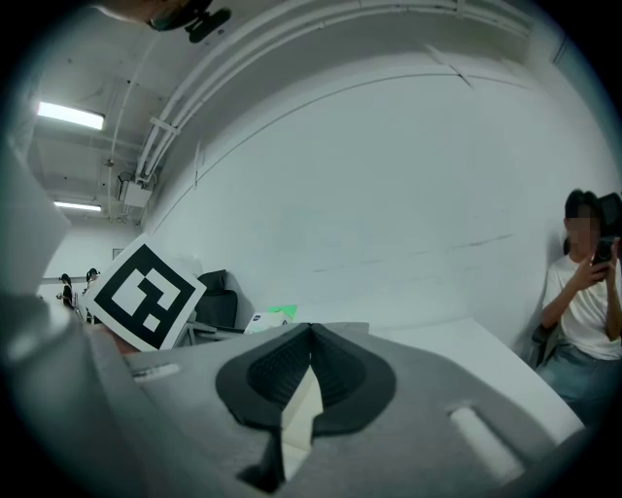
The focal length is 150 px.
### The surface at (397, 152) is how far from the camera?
58.0 centimetres.

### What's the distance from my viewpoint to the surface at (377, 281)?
60.5 centimetres.

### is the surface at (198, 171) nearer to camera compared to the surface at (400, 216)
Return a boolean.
False

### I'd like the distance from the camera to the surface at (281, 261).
80.5 centimetres.

